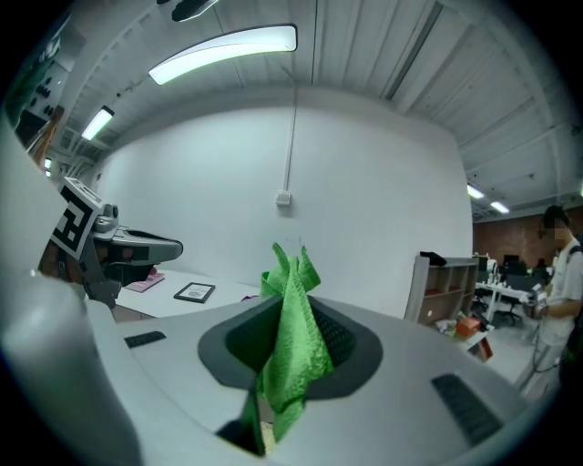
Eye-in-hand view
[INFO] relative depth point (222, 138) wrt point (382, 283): 118 millimeters.
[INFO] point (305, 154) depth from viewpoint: 862 millimeters.
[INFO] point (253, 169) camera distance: 875 millimeters.
